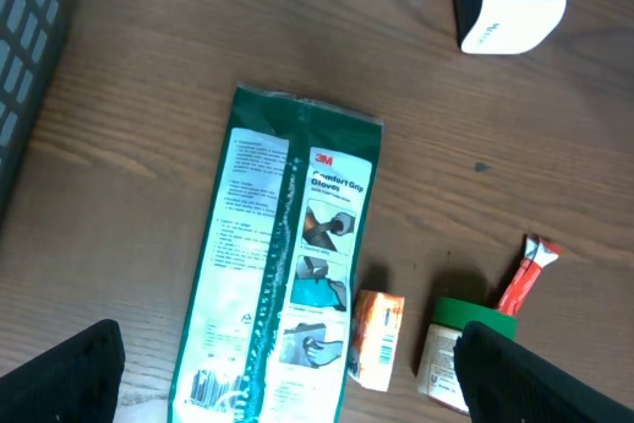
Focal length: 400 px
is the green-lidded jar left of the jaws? no
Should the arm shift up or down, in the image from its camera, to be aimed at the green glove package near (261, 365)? down
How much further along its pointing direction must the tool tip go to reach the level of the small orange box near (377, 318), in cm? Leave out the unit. 17.7
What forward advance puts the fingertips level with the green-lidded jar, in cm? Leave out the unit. 19.9
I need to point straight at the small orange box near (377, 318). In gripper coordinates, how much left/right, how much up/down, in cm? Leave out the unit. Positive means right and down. (7.4, 15.3)
